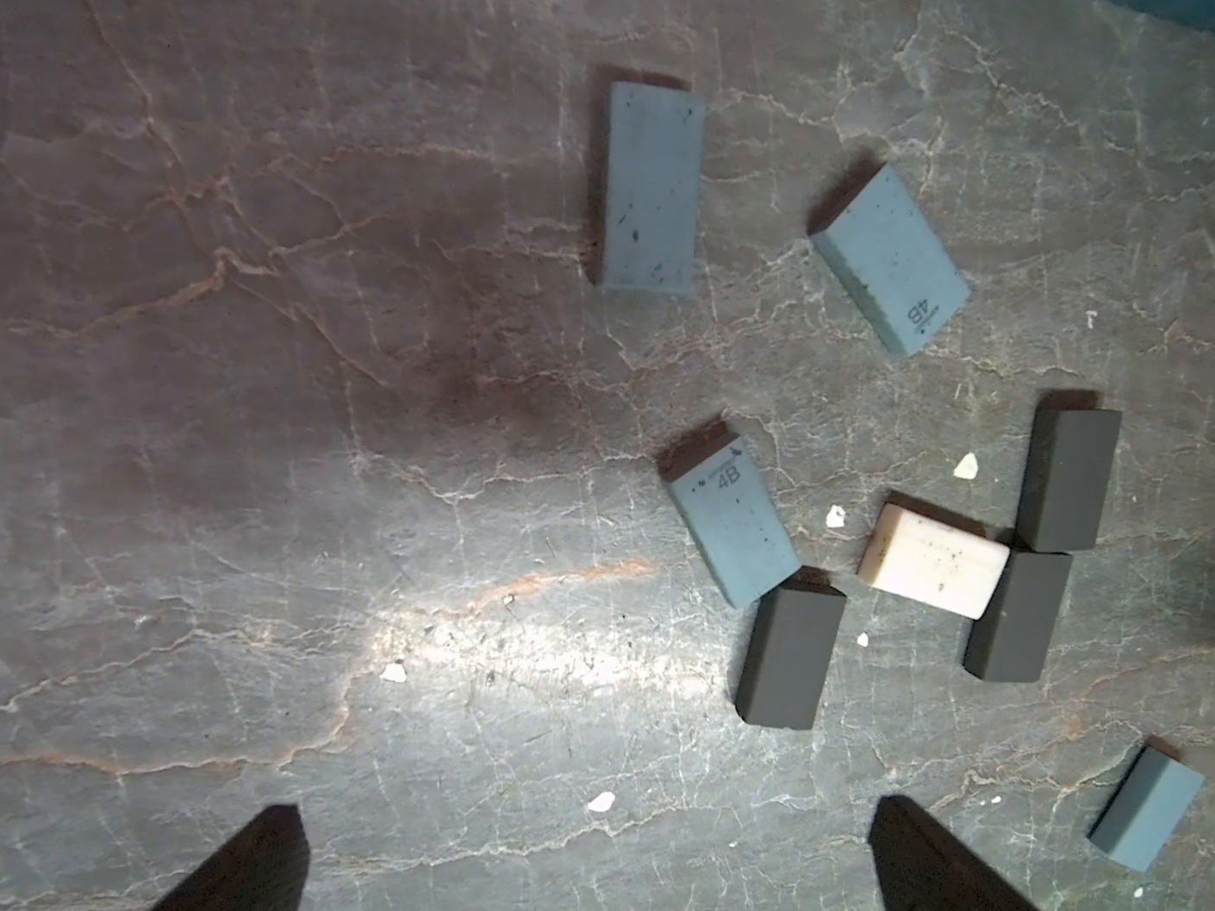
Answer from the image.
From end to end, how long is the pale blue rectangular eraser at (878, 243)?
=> ~1.7 inches
